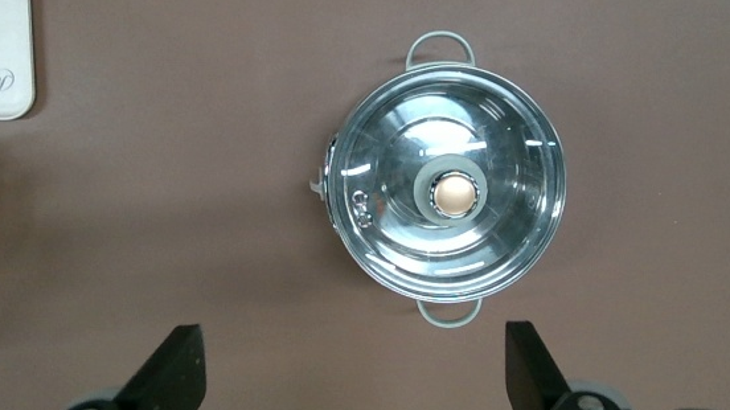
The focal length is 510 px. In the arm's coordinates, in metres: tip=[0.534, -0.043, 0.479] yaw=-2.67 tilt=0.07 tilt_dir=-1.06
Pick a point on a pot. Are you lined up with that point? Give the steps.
Pot: at (441, 185)
Where the gripper would land: (378, 176)
Error right in the image ~ 0.061 m
Error up in the image ~ 0.005 m
Image right, in the arm's axes = (cos(yaw), sin(yaw)) = (cos(-2.67), sin(-2.67)) = (-0.891, -0.454)
Image up, in the arm's axes = (-sin(yaw), cos(yaw)) = (0.454, -0.891)
Move = error right * image right + error up * image up = 0.061 * (-0.891, -0.454) + 0.005 * (0.454, -0.891) = (-0.052, -0.032) m
Target = tip + move = (0.534, -0.043) + (-0.052, -0.032) = (0.482, -0.075) m
Length of the move = sqrt((-0.052)**2 + (-0.032)**2) = 0.061 m
Lined up (within 0.02 m)? 0.061 >= 0.02, so no
